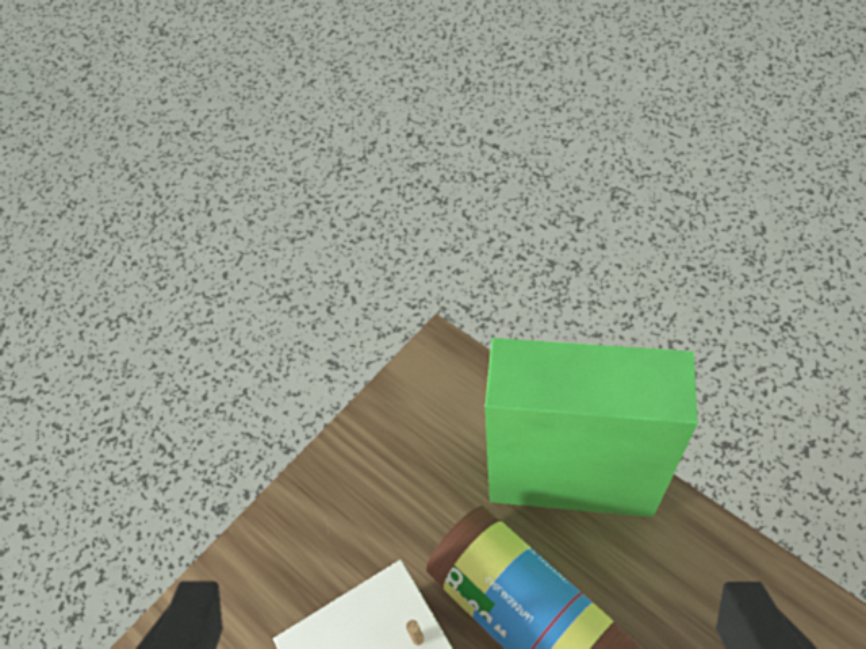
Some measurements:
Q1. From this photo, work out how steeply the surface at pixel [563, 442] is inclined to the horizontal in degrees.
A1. 90°

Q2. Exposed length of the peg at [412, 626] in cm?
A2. 3.2 cm

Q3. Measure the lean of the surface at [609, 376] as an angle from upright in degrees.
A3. 90°

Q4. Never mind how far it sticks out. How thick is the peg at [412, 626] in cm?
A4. 0.7 cm

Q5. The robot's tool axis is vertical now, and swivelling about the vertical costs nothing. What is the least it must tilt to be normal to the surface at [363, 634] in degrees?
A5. 0°

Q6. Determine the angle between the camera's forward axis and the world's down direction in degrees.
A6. 32°

